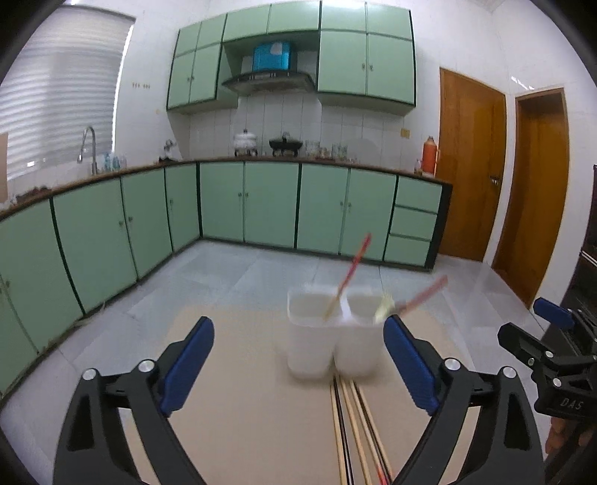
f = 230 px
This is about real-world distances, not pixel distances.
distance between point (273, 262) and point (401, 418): 1.60 metres
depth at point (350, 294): 0.33 metres
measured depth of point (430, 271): 1.78 metres
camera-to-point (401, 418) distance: 0.24 metres
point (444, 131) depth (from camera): 1.67 metres
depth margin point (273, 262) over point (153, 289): 0.50 metres
